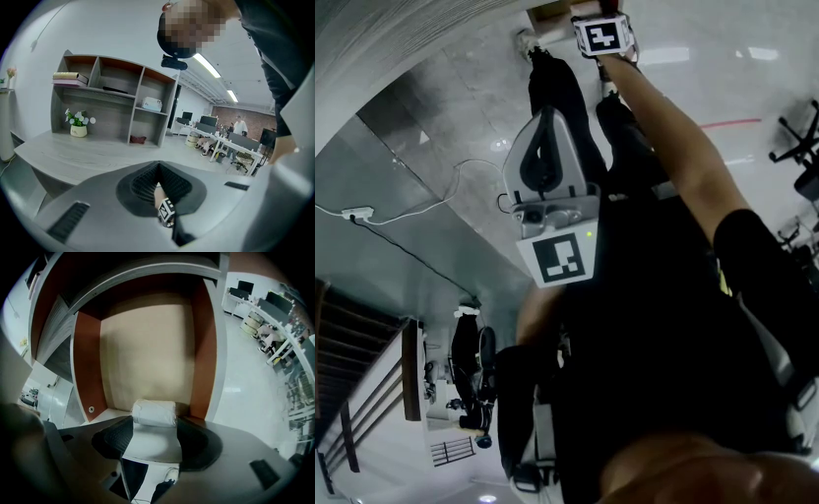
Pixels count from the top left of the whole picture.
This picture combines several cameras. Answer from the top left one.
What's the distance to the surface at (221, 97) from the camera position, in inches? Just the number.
127.5
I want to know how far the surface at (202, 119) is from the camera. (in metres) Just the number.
2.327
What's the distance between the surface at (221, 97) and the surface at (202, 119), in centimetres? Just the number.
258.1
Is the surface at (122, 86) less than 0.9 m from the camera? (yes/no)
Yes.
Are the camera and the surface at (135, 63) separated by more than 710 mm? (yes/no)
No.
